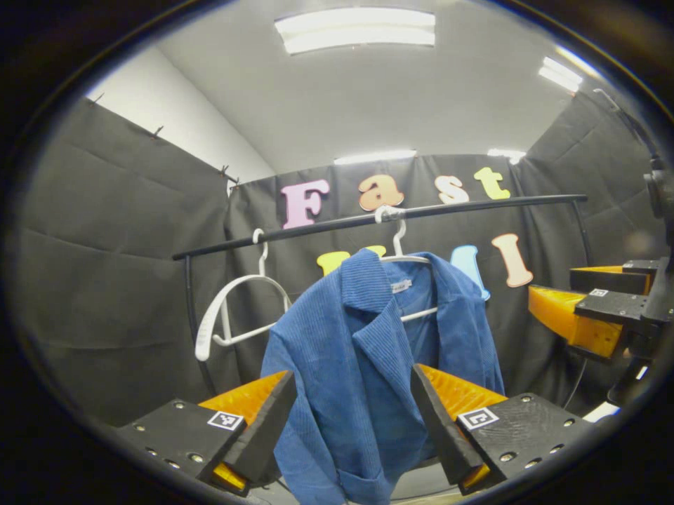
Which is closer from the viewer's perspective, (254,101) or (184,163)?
(184,163)

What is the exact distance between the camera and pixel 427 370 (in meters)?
0.12

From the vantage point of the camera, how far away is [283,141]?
101.50 inches

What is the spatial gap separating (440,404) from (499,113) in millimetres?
2927

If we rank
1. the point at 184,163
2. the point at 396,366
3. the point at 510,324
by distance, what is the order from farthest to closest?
1. the point at 184,163
2. the point at 510,324
3. the point at 396,366

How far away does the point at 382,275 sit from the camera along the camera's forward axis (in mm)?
278

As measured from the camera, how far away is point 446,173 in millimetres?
1146

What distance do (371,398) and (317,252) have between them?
899 millimetres

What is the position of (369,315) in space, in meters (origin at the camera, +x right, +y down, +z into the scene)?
(0.038, 0.085, 0.257)

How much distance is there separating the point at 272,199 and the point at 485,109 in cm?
246.4

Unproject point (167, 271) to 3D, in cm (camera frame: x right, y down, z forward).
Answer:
(-73.7, 9.0, 76.6)

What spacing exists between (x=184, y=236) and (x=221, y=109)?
84.50 inches

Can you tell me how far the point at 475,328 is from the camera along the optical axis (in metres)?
0.30

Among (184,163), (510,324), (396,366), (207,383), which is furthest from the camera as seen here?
(184,163)

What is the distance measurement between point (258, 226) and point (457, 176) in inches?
47.34

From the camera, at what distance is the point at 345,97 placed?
1865mm

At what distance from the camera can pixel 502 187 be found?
3.261 ft

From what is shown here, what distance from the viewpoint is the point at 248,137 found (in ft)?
8.03

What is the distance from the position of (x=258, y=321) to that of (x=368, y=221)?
0.86 metres

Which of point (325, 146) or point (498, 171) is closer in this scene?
point (498, 171)

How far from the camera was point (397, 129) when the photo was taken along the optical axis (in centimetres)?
227.4

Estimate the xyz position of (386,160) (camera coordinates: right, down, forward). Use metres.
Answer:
(0.306, -0.668, 1.293)
